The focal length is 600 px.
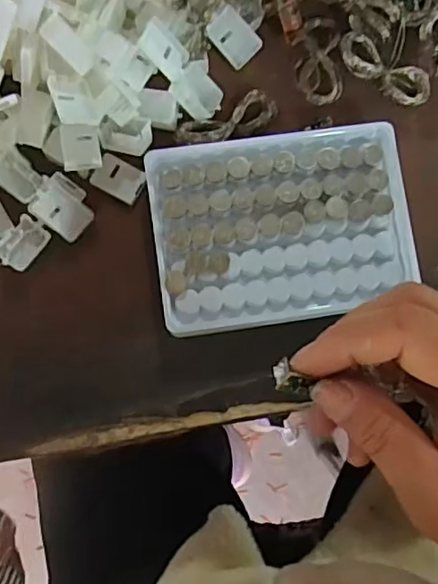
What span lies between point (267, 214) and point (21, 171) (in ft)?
0.428

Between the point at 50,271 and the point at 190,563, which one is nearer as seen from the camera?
the point at 50,271

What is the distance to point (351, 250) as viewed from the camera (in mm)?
309

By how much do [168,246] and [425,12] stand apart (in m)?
0.186

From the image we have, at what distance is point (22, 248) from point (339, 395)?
0.628 ft

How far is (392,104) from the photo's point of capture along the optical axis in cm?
34.3

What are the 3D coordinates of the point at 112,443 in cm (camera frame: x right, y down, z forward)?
(-5.6, 8.0, 31.3)

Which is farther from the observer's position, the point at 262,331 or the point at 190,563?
the point at 190,563

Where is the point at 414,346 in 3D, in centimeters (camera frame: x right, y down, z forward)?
(6.5, 1.8, 19.9)

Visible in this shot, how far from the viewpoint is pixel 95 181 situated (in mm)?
331

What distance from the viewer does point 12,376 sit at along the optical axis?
311 mm

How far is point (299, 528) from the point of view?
0.551 metres

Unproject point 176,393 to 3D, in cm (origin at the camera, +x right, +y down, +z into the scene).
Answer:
(-2.3, 5.3, 31.5)

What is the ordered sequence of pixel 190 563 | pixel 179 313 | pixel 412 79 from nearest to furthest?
1. pixel 179 313
2. pixel 412 79
3. pixel 190 563

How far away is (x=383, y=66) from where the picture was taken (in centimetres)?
33.3

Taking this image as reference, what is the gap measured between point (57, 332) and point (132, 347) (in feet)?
0.130

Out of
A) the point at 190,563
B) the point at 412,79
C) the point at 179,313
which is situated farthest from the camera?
the point at 190,563

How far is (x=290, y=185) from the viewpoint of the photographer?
1.017ft

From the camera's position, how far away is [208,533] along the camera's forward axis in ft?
1.312

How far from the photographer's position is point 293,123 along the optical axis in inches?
13.45

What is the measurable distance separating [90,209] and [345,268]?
139 mm

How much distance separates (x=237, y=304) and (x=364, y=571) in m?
0.151
